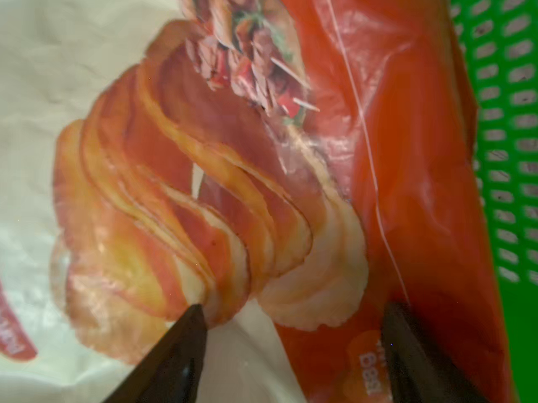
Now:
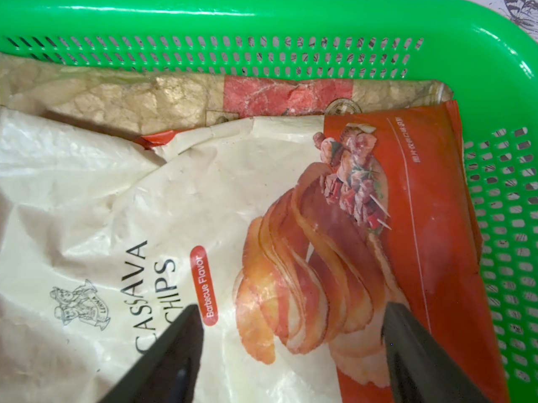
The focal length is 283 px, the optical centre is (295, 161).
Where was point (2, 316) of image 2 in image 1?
out of view
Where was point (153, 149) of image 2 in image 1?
out of view
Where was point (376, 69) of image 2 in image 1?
out of view
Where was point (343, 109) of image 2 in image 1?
out of view
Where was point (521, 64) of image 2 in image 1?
out of view
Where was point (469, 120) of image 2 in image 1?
out of view
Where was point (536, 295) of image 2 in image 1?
out of view
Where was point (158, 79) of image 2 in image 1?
out of view
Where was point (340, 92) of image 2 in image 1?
out of view
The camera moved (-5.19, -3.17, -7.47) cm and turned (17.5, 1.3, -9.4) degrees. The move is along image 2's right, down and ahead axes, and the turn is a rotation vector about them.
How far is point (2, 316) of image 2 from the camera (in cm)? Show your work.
Same point in image 1: out of view, so can't triangulate
Depth ≈ 13.8 cm
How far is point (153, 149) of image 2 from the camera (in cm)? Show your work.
Same point in image 1: out of view, so can't triangulate
Depth ≈ 17.2 cm
